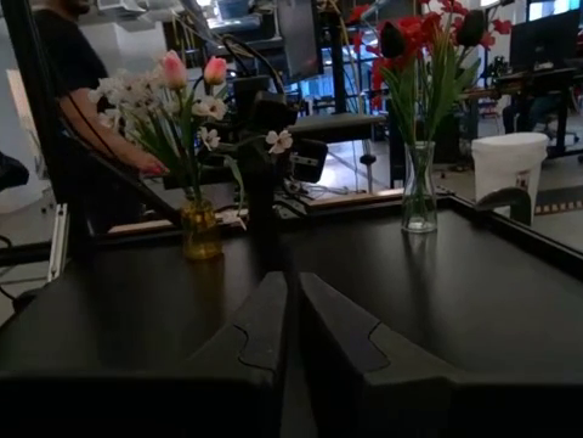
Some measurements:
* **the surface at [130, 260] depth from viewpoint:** 67.7 centimetres.
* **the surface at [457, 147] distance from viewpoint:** 498.8 centimetres.
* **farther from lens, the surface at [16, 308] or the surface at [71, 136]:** The surface at [71, 136].
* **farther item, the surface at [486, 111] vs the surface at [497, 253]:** The surface at [486, 111].
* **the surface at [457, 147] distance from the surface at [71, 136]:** 498.0 centimetres.
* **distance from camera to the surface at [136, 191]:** 70.7 centimetres.
